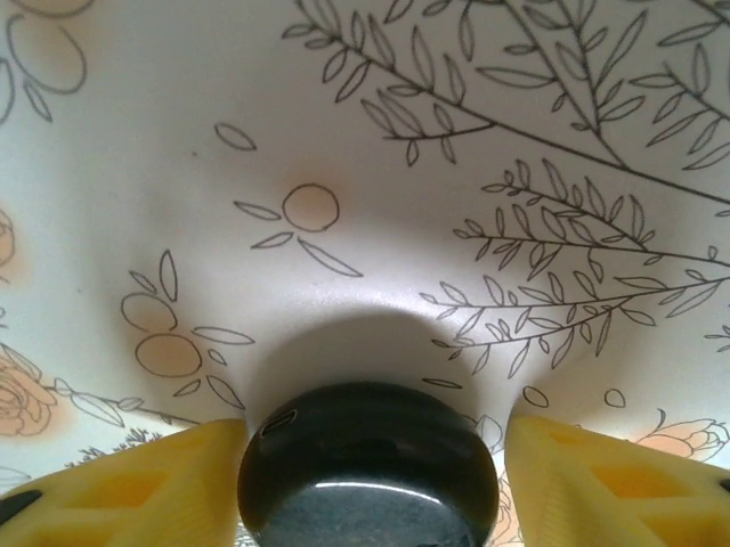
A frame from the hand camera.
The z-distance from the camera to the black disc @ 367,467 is 2.8 in.
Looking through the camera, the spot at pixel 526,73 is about 2.3 in away.
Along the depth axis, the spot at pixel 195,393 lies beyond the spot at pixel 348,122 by 1.1 in.
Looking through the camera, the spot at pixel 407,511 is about 2.9 in away.
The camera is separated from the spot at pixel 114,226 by 2.8 in.
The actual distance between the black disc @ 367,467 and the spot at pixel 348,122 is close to 2.1 in.
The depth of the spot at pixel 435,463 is 2.9 in.
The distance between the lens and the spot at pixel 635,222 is 2.7 in.
